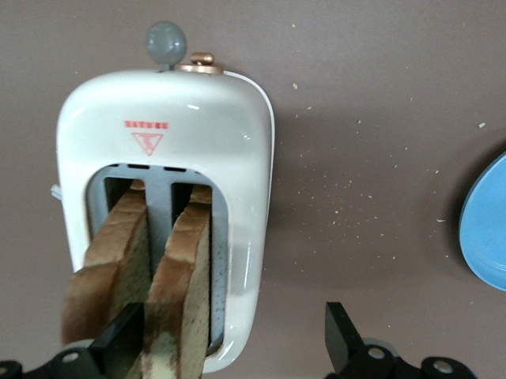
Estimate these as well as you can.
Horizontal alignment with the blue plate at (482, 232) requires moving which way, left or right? right
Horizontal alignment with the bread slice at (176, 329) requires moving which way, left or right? left
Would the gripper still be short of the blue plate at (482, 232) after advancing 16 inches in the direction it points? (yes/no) No
